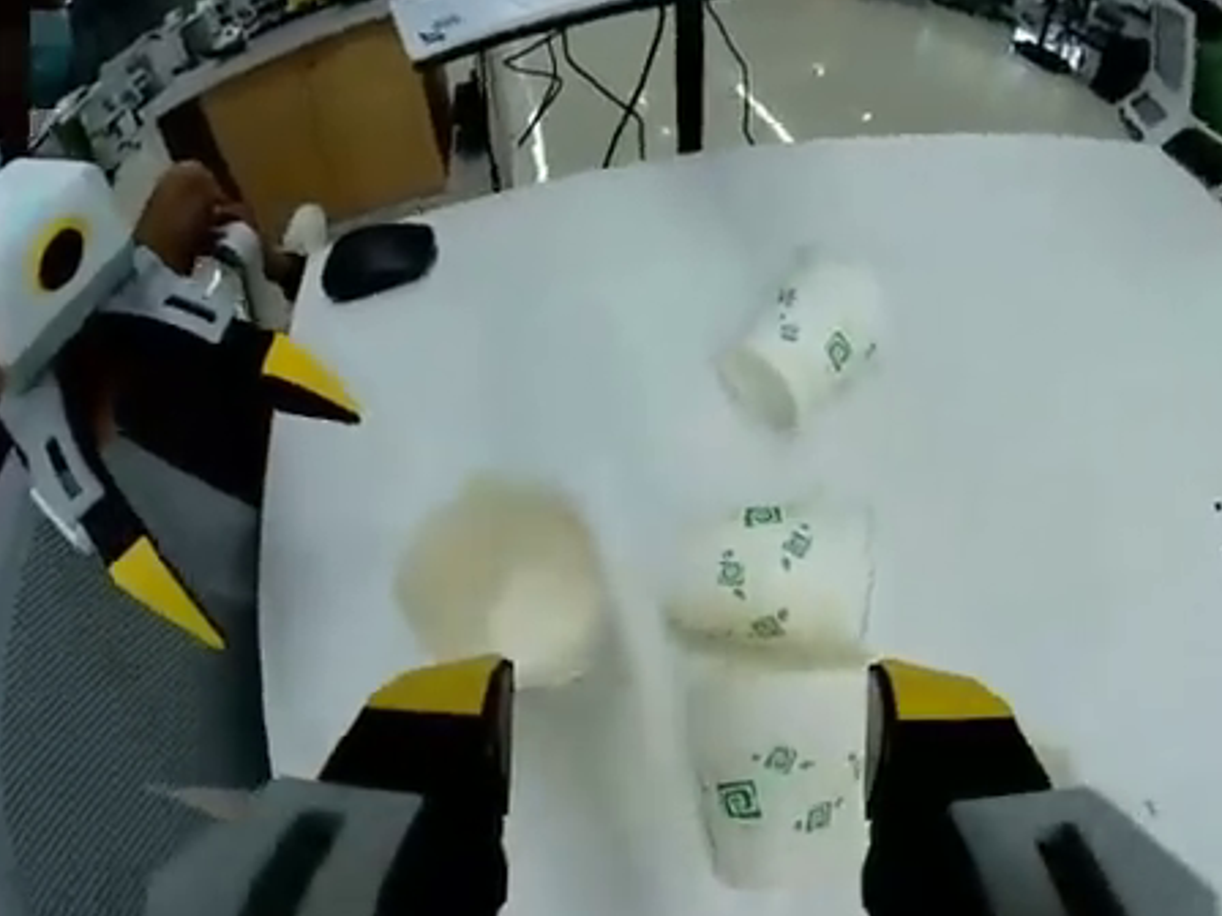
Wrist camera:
Question: If the box drawn around the dark computer mouse is expanded until it covers the paper cup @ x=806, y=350 too, which vertical edge of the box stays where it was, the right or left one?
Answer: left

Question: Which image half, right or left, should the arm drop a lid in so it shares a side with the paper cup?
Answer: right

Question: Assuming grippers parked at each side edge of the image and the closer one picks things up, will the left gripper pick up the dark computer mouse?
Answer: yes

